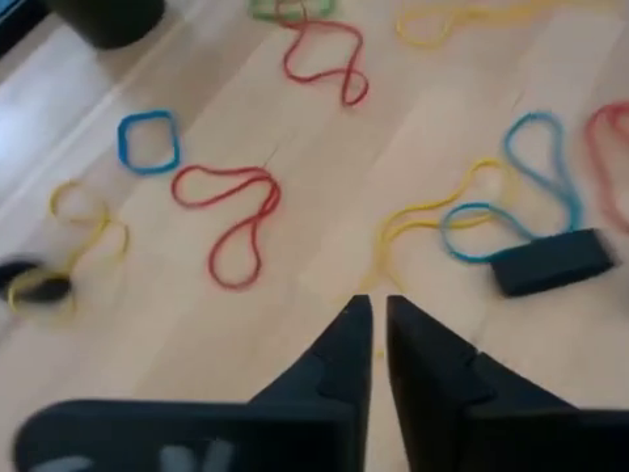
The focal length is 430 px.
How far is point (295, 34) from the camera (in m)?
0.332
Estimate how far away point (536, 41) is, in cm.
28.5
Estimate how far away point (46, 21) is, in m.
0.405
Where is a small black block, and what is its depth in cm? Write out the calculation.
Position in the image: (561, 260)
Edge pixels: (495, 278), (604, 247)
Apparent span = sqrt((604 - 495)^2 + (278 - 247)^2) = 113 px
Physical span: about 5.5 cm
Depth = focal length * physical span / apparent span = 430 * 5.5 / 113 = 20.9 cm
